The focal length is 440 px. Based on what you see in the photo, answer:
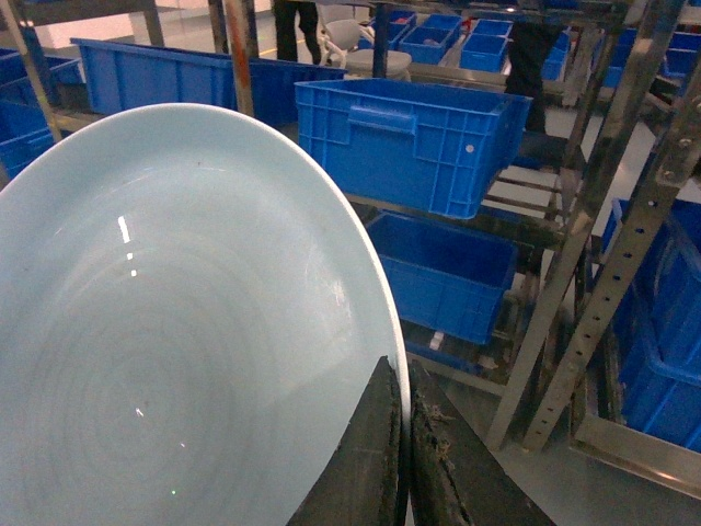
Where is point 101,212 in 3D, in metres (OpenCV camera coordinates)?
(-0.086, -0.020, 0.148)

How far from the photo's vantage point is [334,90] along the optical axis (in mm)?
696

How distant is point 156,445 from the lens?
0.13 m

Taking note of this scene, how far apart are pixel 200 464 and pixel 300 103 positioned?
2.290 feet

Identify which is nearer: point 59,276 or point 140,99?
point 59,276

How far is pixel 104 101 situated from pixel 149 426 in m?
1.26

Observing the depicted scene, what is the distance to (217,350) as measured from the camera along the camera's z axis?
0.425 ft

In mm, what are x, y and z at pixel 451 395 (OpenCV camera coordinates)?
(284, 368, 1313)

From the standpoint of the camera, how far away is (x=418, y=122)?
666 millimetres

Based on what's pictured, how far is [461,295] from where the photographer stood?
108.2 cm

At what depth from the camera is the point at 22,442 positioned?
13.5 cm

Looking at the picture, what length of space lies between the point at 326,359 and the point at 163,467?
0.06m

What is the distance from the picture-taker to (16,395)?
139 millimetres

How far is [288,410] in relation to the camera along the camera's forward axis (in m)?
0.12

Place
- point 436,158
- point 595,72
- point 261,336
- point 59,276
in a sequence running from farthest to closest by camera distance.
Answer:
point 595,72, point 436,158, point 59,276, point 261,336

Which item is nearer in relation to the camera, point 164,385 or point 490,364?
point 164,385

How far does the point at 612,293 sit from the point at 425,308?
45.0cm
